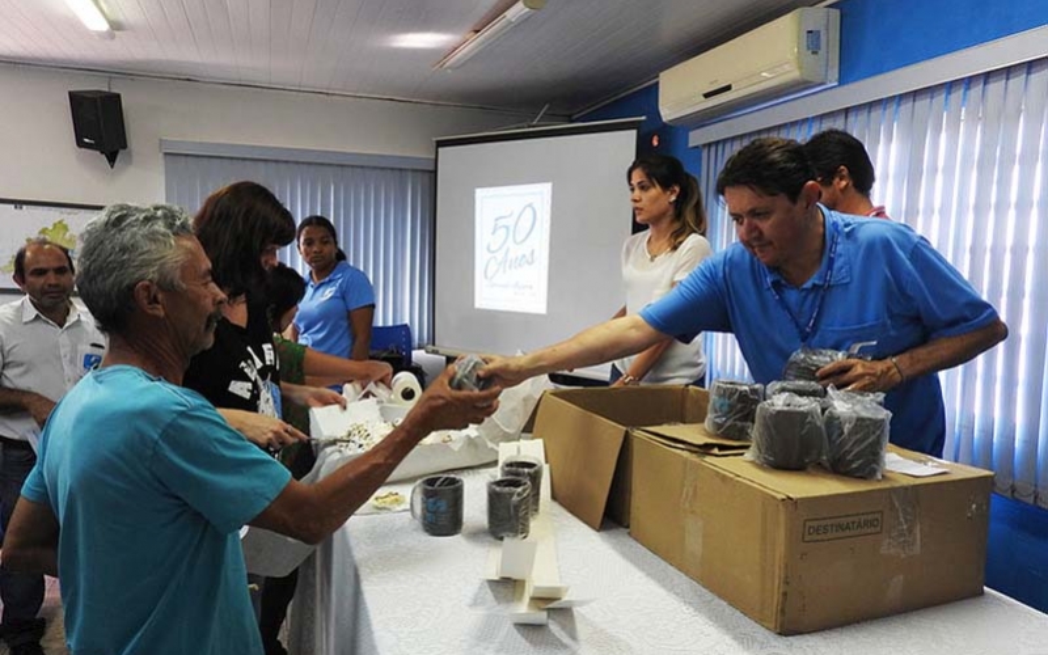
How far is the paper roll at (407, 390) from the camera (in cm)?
205.3
